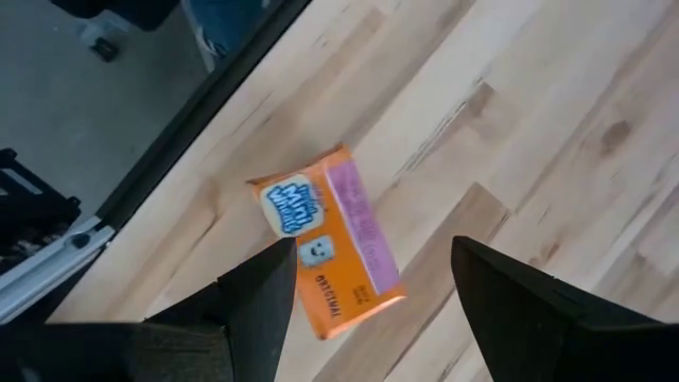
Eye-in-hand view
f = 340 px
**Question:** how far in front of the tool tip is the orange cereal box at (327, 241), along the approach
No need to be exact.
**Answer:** Approximately 1 inch.

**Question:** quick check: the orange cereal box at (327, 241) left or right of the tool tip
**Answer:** Left.

